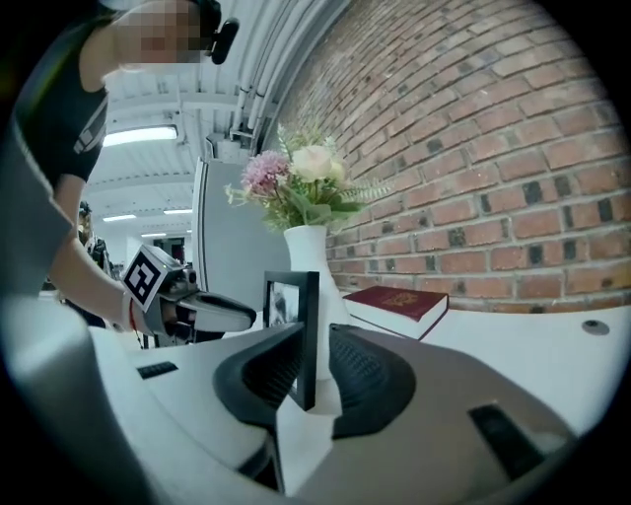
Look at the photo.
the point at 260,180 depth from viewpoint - 14.2 cm
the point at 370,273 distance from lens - 50.3 cm
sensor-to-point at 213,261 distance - 67.1 cm
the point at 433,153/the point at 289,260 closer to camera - the point at 433,153
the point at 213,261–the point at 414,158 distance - 92.2 cm
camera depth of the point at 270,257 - 83.2 cm
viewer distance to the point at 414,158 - 32.8 cm
